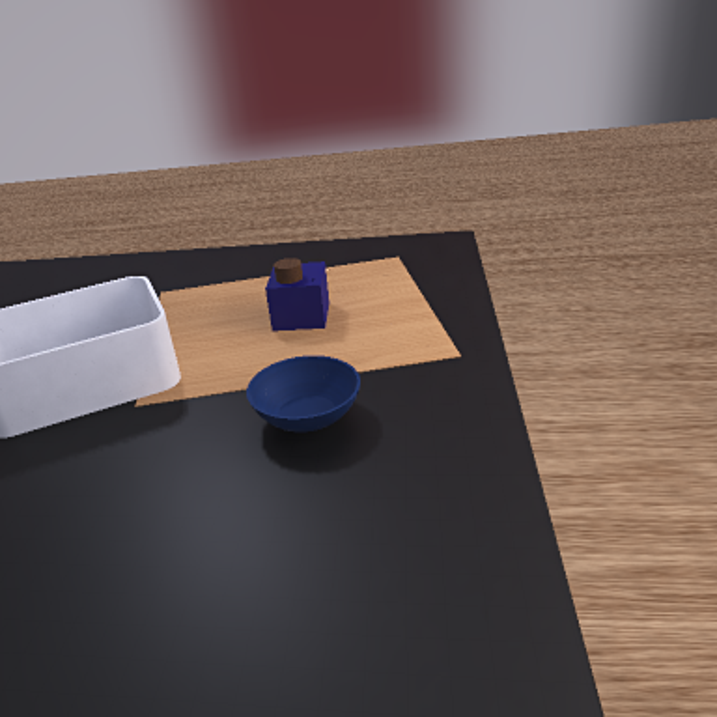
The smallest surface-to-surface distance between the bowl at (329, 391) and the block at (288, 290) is 13 cm.
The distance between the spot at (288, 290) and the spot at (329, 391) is 17 cm.
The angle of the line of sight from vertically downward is 59°.
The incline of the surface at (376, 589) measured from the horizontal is 0°.
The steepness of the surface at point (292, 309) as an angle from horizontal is 90°.
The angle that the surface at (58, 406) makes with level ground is 90°.
